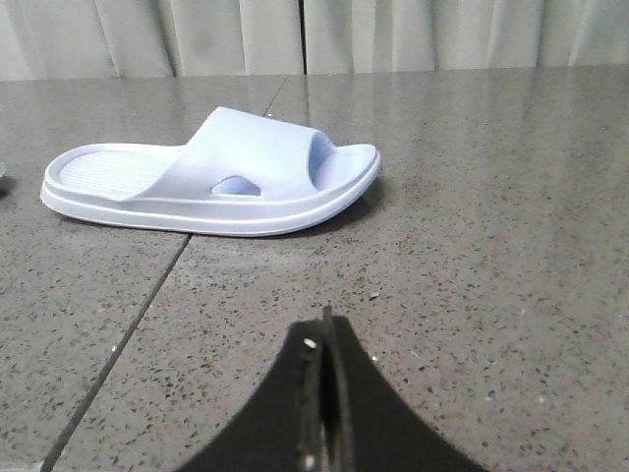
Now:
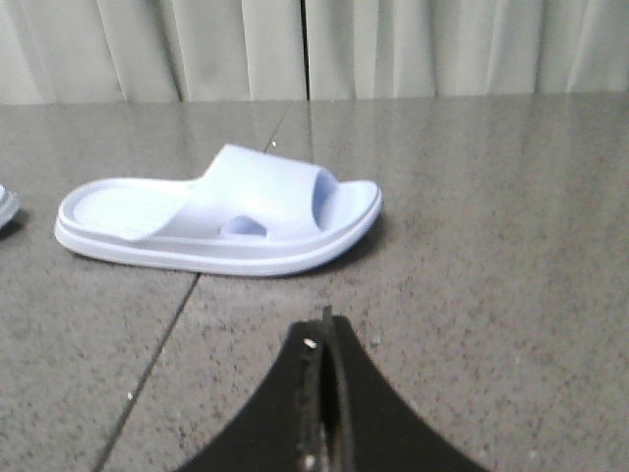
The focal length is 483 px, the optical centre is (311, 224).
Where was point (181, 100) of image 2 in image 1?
[175, 76]
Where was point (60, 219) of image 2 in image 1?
[46, 182]
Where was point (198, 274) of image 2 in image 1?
[189, 235]
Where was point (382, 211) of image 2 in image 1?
[381, 175]
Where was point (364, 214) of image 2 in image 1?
[362, 175]
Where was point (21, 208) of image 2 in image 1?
[6, 176]
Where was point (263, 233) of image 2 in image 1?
[257, 193]
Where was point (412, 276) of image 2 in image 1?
[412, 235]
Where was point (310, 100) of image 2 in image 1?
[307, 75]
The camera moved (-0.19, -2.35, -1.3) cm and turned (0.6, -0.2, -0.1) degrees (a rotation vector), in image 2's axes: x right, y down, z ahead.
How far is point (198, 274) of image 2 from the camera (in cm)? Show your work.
Match in image 1: (189, 235)
Lens distortion: small
Without the rotation = (189, 235) rotated by (-0.6, 0.2, 0.1) degrees = (191, 240)
Disparity in y = 240 - 274 = -34 px
Pixels from centre = 240 - 224 = 16 px
Depth = (focal length · move down - pixels from centre · move ahead) / disparity = (483 · (-2.35) - 16 · (-1.3)) / (-34) = (-1135.05 - (-20.8)) / (-34) = -1114.25 / (-34) = 32.8 cm
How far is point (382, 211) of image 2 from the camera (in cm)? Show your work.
Match in image 1: (381, 175)
Lens distortion: small
Without the rotation = (381, 175) rotated by (-0.6, 0.2, 0.1) degrees = (383, 180)
Disparity in y = 180 - 211 = -31 px
Pixels from centre = 180 - 224 = -44 px
Depth = (focal length · move down - pixels from centre · move ahead) / disparity = (483 · (-2.35) - (-44) · (-1.3)) / (-31) = (-1135.05 - 57.2) / (-31) = -1192.25 / (-31) = 38.5 cm
